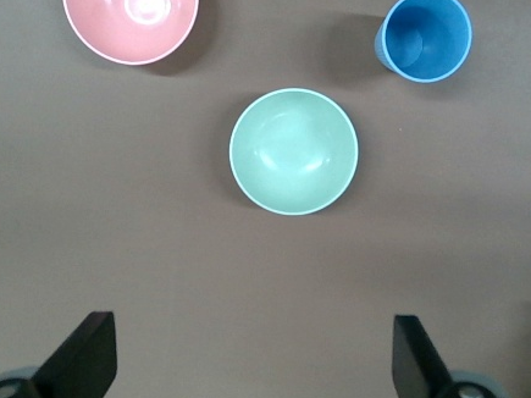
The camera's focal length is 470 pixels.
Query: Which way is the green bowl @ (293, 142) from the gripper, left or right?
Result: right
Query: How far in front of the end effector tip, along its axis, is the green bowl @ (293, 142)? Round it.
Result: 39 cm
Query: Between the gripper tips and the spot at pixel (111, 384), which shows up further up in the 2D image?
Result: the gripper tips
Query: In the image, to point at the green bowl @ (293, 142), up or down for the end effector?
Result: up
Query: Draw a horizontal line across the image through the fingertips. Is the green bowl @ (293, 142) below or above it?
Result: above
